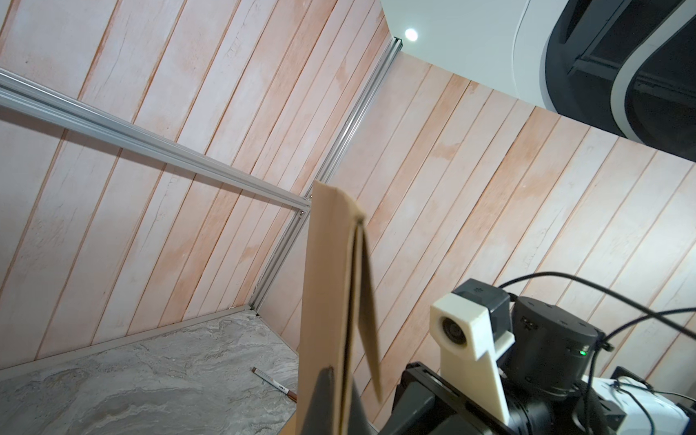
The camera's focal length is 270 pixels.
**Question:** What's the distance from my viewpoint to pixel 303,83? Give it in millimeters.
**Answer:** 674 mm

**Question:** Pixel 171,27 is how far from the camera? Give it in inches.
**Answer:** 15.5 in

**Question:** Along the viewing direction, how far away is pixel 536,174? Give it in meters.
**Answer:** 0.768 m

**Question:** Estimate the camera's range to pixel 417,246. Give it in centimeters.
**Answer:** 83.1 cm

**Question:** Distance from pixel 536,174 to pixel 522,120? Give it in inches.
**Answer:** 5.8 in

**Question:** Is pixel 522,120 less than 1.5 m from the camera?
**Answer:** Yep

